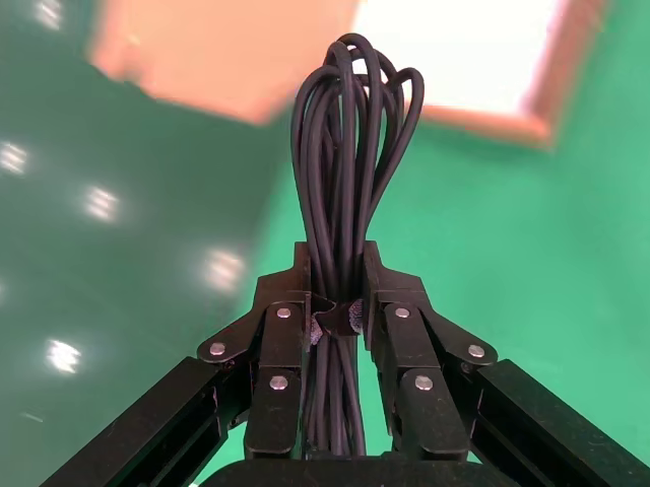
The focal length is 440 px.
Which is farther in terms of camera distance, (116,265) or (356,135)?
(116,265)

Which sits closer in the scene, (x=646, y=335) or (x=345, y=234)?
(x=345, y=234)

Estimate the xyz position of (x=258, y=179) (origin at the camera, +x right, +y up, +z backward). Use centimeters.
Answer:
(-4.9, 4.7, -32.0)

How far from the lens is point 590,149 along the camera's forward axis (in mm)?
264

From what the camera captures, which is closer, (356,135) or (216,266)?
(356,135)

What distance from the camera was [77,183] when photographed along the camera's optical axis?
367 mm

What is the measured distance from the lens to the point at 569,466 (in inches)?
3.18

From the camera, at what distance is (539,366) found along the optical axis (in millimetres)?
291

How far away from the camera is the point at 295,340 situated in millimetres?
109

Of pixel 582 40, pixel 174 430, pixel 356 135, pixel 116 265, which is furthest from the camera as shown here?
pixel 116 265

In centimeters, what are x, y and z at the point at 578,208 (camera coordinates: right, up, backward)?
(15.3, 2.1, -27.1)

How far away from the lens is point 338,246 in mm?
154

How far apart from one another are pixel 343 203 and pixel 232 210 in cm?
19.4

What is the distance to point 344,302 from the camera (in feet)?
0.51

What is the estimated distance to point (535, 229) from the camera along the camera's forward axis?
0.28 m

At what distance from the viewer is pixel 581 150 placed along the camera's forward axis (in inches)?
10.47

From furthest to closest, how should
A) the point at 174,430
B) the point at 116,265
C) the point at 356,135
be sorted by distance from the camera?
the point at 116,265, the point at 356,135, the point at 174,430

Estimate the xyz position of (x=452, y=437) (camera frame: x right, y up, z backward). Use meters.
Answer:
(0.023, -0.035, -0.080)

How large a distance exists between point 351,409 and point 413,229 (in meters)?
0.18

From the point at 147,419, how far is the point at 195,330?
0.27m

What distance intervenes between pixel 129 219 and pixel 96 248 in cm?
4.2

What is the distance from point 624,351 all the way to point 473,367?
22.3 centimetres

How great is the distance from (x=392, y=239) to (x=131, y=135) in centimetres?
22.0
